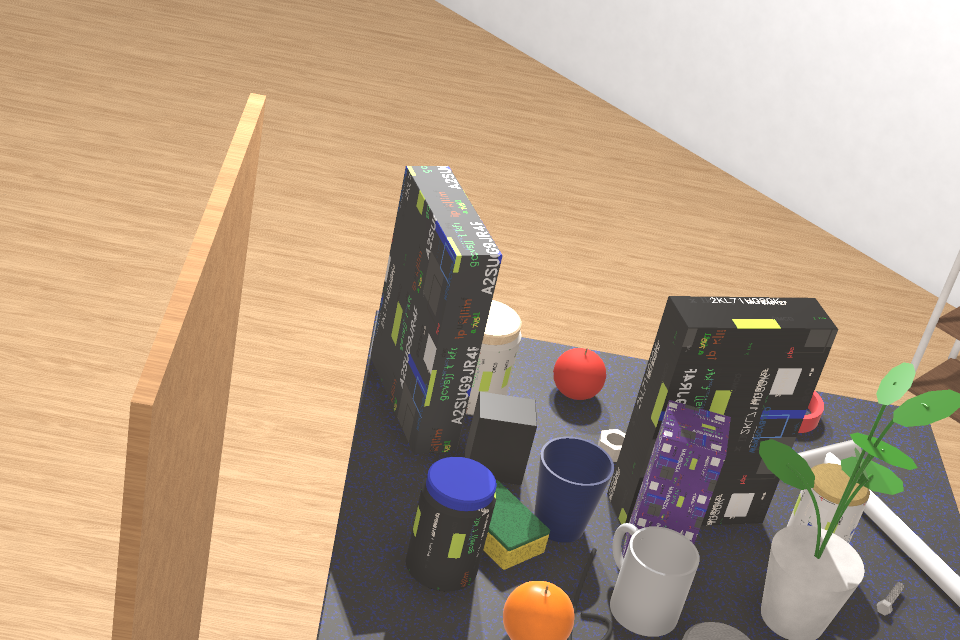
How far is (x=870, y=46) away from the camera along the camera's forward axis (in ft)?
14.016

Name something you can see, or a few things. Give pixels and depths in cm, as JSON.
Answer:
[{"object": "bolt", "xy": [889, 600], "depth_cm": 178.7}, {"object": "hammer", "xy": [892, 523], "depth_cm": 188.9}]

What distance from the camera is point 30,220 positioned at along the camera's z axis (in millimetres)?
3800

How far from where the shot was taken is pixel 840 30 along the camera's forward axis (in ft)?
14.185

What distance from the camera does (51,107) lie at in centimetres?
428.1

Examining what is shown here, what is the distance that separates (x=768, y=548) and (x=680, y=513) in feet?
0.651

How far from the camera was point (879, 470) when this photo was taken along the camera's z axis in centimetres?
168.6

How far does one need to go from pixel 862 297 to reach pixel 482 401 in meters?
2.675

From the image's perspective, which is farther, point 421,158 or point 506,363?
point 421,158

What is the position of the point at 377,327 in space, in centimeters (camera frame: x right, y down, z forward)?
(-13.1, 1.0, 197.3)

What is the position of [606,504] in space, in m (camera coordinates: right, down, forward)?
(0.152, 0.222, 1.851)

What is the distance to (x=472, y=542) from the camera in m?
1.637

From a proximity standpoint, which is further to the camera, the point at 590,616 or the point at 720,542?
the point at 720,542

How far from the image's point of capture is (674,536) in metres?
1.692

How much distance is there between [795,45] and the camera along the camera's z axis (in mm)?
4441

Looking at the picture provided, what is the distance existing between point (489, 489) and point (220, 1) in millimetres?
3759

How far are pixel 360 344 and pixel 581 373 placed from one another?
1.711 metres

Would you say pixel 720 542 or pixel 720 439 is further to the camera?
pixel 720 542
